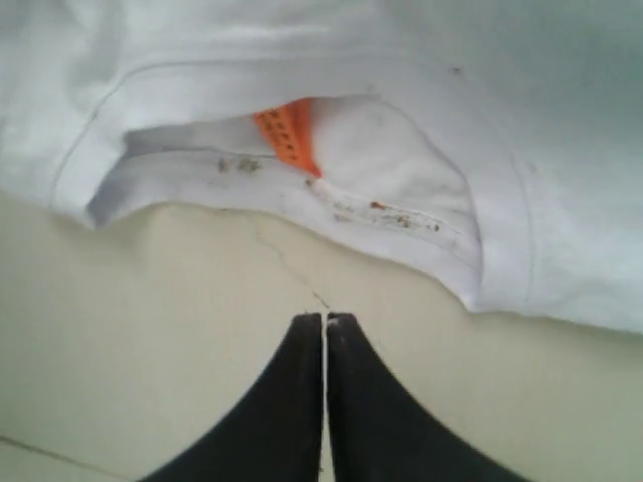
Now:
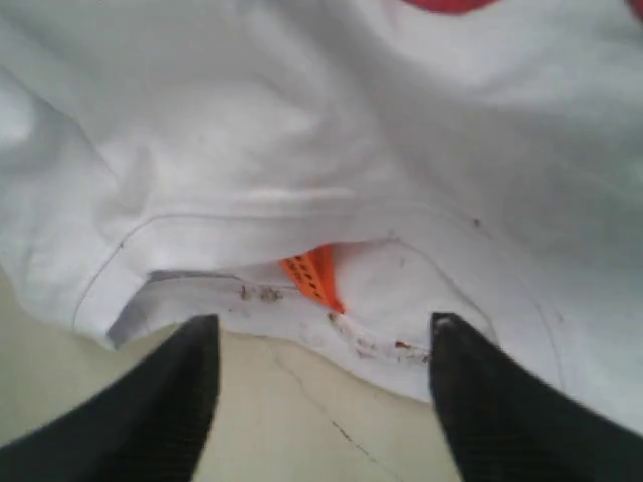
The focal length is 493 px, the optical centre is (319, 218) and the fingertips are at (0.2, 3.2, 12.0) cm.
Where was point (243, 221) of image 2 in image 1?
[218, 65]
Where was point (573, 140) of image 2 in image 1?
out of view
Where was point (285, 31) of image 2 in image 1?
out of view
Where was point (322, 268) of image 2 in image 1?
[299, 129]
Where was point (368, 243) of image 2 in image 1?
[347, 100]
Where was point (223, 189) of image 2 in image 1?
[197, 31]
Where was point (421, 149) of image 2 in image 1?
out of view
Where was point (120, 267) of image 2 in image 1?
[95, 138]
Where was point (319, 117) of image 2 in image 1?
out of view
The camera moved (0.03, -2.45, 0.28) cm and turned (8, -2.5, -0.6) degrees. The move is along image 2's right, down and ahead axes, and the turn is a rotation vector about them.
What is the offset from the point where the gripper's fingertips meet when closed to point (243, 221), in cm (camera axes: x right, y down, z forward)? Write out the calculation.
Match in image 1: (218, 65)
Lens distortion: small
With the camera's turn undone = (218, 65) rotated by (-8, 2.5, 0.6) degrees = (244, 138)
Disparity in y = 138 - 221 = -83 px
Pixels from centre = 138 - 218 = -80 px
Depth = (focal length * move down - pixels from centre * move ahead) / disparity = (493 * (-2.45) - (-80) * 0.28) / (-83) = (-1207.85 - (-22.4)) / (-83) = -1185.45 / (-83) = 14.3 cm
Right of the camera = (x - centre x) * depth / focal length = (243 - 319) * 14.3 / 493 = -2.2 cm
Down from the camera = (y - centre y) * depth / focal length = (221 - 218) * 14.3 / 493 = 0.1 cm
From the fingertips = (right, down, depth) - fingertips = (-2.2, 0.1, 14.3) - (0.2, 3.2, 12.0) = (-2.4, -3.1, 2.3) cm
Would closing now pinch that exact spot? no
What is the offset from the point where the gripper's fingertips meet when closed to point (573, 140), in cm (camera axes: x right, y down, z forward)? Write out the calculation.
Match in image 1: out of view, so can't triangulate
Depth: about 11.1 cm
Right of the camera = (x - centre x) * depth / focal length = (573 - 319) * 11.1 / 493 = 5.7 cm
Down from the camera = (y - centre y) * depth / focal length = (140 - 218) * 11.1 / 493 = -1.8 cm
From the fingertips = (right, down, depth) - fingertips = (5.7, -1.8, 11.1) - (0.2, 3.2, 12.0) = (5.5, -5.0, -0.9) cm
Would closing now pinch that exact spot? no
